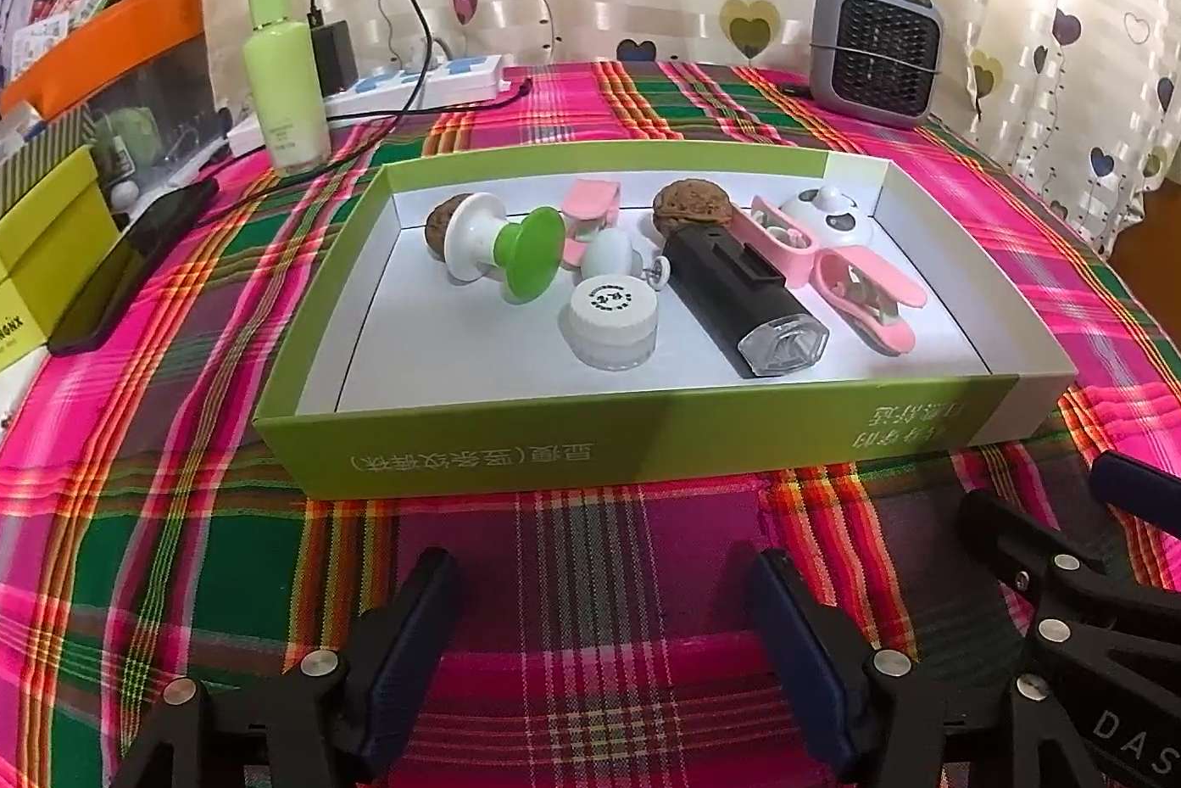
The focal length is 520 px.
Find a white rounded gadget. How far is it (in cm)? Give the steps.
Position in the image: (611, 313)
Opposite edges: (606, 369), (616, 275)
Apparent size = √((616 − 606)² + (369 − 275)²) = 95 px
Real size ≈ 3.0 cm
Distance from the camera = focal length × real size / apparent size = 520 × 3.0 / 95 = 16.4 cm
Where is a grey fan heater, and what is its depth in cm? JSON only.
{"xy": [875, 33], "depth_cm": 29.0}
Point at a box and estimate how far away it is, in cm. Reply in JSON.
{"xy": [409, 382], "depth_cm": 15.9}
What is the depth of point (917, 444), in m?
0.136
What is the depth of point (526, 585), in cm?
12.0
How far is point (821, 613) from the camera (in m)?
0.087
